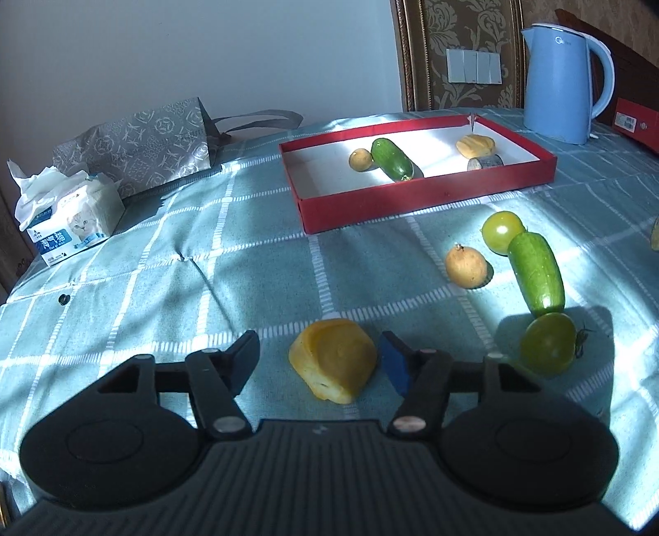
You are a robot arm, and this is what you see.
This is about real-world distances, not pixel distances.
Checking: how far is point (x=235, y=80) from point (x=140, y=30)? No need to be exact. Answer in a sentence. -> The distance from point (x=235, y=80) to point (x=140, y=30) is 297 millimeters.
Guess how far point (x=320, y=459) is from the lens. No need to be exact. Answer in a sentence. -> Point (x=320, y=459) appears at a camera distance of 50 millimeters.
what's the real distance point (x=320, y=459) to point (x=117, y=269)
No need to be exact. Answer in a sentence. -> The straight-line distance between point (x=320, y=459) and point (x=117, y=269) is 314 millimeters.
